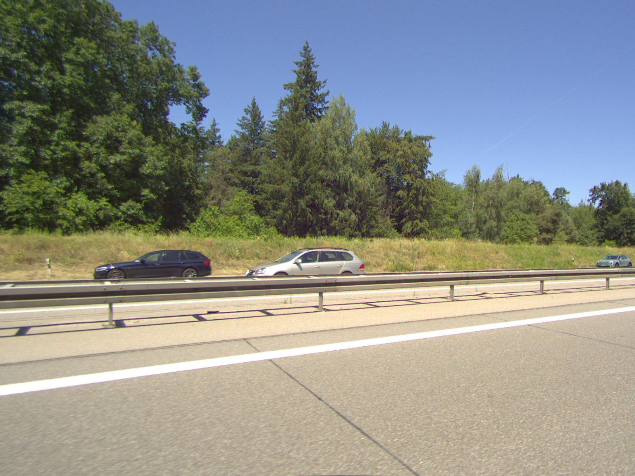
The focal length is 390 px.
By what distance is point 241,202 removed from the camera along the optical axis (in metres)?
56.6

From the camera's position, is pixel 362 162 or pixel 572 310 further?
pixel 362 162

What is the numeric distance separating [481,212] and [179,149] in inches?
1782

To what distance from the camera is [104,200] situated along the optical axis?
32613mm

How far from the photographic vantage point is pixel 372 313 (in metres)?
7.67

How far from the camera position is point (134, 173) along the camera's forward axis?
4034cm

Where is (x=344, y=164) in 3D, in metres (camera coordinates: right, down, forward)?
(3.43, -8.86, 48.89)

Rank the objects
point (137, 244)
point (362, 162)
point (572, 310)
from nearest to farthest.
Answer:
point (572, 310)
point (137, 244)
point (362, 162)

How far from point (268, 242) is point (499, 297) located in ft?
73.7

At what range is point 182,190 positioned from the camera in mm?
49190

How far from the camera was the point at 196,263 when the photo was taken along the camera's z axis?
18.8 metres

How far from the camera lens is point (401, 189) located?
197 feet

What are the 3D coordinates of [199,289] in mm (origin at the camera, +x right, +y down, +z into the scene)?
(-2120, 891, 7210)

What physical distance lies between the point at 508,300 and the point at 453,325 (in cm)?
398

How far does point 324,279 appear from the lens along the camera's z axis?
8.37 meters

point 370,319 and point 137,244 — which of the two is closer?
point 370,319

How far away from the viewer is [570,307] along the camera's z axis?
28.5ft

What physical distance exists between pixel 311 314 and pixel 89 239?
23.3 meters

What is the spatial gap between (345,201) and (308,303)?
41447mm

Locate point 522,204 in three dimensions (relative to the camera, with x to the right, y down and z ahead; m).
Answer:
(34.69, -5.48, 63.67)

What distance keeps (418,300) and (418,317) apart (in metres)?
2.45

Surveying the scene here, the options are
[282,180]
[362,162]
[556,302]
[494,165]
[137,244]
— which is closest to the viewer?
[556,302]

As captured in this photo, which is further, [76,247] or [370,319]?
[76,247]
